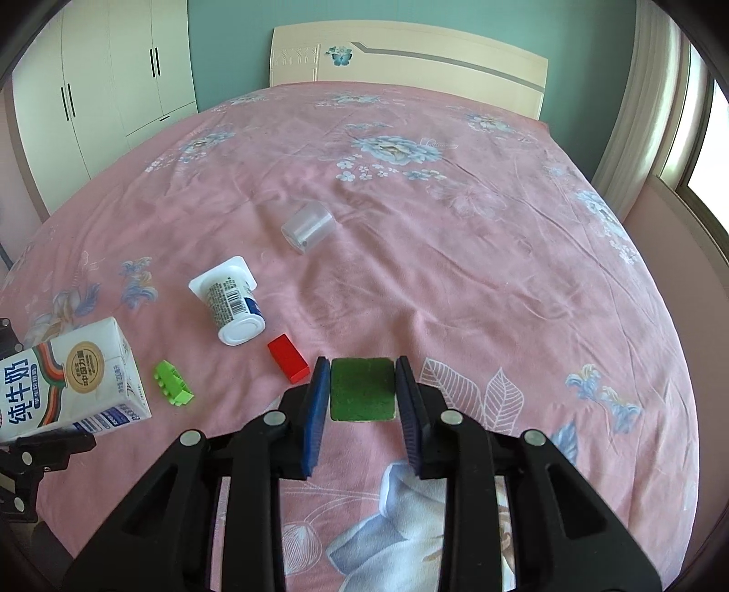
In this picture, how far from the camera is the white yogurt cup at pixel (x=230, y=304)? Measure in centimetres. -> 22.9
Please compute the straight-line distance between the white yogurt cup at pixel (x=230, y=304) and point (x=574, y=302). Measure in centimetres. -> 41.6
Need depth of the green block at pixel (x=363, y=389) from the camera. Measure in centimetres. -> 12.1
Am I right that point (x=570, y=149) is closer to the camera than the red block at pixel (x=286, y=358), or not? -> No
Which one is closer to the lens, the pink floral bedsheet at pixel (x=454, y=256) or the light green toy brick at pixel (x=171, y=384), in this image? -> light green toy brick
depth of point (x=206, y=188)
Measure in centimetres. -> 45.8
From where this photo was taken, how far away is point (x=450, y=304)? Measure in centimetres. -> 29.8
